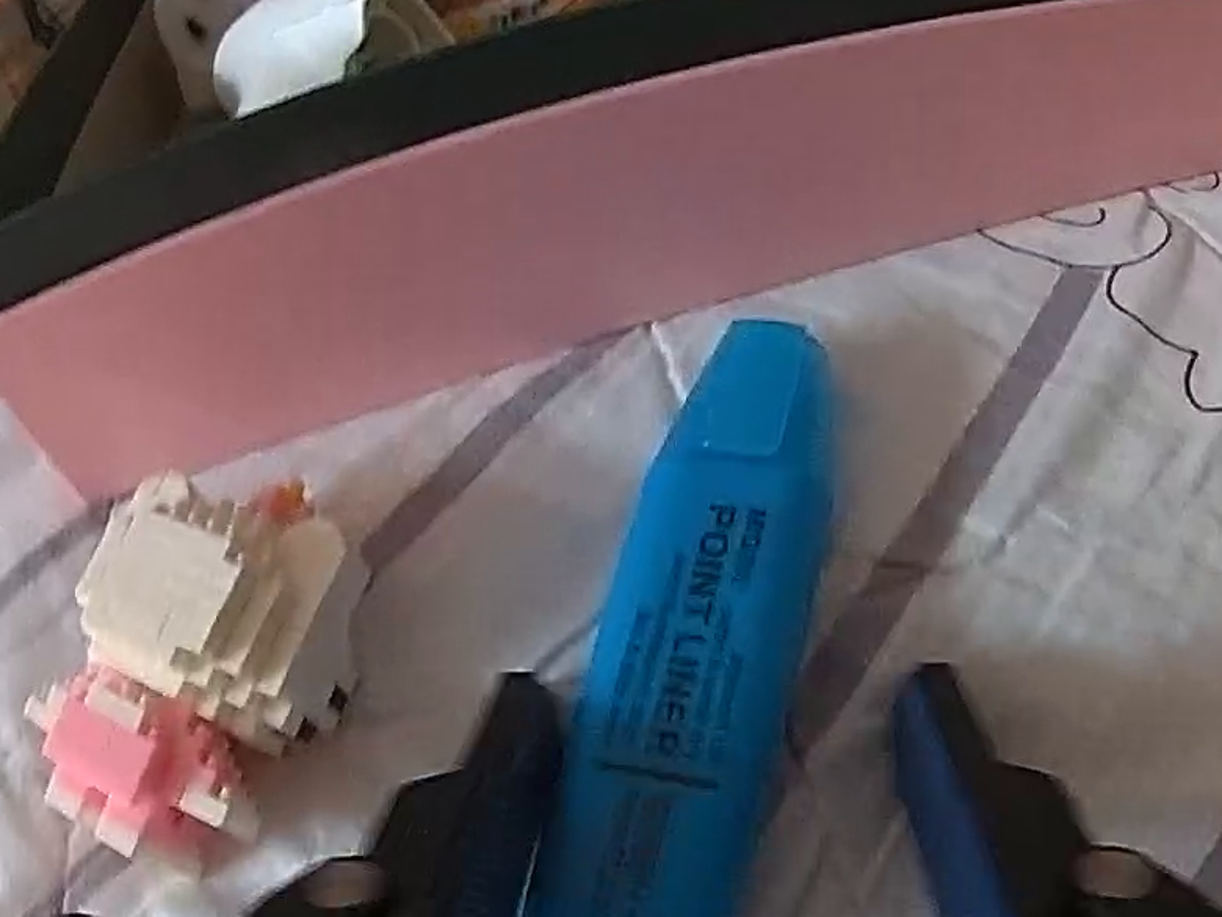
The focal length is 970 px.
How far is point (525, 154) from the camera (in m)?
0.14
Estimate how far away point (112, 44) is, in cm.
19.7
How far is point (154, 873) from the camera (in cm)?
10.7
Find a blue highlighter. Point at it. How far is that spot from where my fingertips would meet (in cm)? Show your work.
Where the fingertips would meet: pixel (714, 702), depth ≈ 13.1 cm
Blue highlighter: pixel (630, 914), depth ≈ 9.2 cm
Forward = object depth − fingertip depth = 9.2 − 13.1 = -3.9 cm
Right of the fingertips ≈ -0.9 cm
Down from the fingertips ≈ 1.3 cm
Straight-line distance = √(forward² + right² + down²) = √((-3.9)² + (-0.9)² + 1.3²) = 4.2 cm
